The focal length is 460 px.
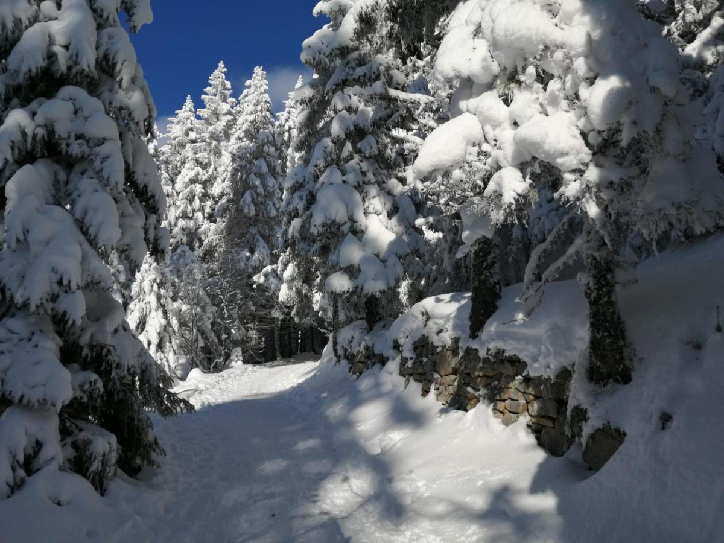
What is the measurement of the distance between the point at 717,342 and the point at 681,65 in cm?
316

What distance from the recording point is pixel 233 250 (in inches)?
1064

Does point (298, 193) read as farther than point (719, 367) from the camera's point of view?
Yes

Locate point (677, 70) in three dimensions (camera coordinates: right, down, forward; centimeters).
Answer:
(313, -198, 451)

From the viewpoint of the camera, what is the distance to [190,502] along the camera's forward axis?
565cm

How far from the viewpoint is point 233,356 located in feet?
84.9

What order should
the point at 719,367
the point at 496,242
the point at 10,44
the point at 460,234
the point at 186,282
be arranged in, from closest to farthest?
the point at 719,367 → the point at 10,44 → the point at 496,242 → the point at 460,234 → the point at 186,282

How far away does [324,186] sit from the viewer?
1359 centimetres

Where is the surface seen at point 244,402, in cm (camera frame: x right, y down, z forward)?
(-335, 373, 1296)

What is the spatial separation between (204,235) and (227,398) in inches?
626

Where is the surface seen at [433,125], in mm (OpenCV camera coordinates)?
(1320, -2691, 8422)

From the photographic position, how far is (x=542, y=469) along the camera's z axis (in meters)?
5.18

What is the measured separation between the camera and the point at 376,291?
12.4 m

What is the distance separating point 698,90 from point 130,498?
8.53 m

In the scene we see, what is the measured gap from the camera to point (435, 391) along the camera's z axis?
835 cm

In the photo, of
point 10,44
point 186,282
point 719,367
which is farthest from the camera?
point 186,282

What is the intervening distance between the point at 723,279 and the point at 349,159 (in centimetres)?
1040

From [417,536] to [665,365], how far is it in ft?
10.2

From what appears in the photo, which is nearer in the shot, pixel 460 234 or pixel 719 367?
pixel 719 367

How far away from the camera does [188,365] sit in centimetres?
2394

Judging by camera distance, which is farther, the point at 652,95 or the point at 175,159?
the point at 175,159

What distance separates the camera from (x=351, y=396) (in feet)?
35.5

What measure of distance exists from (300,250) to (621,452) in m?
13.0
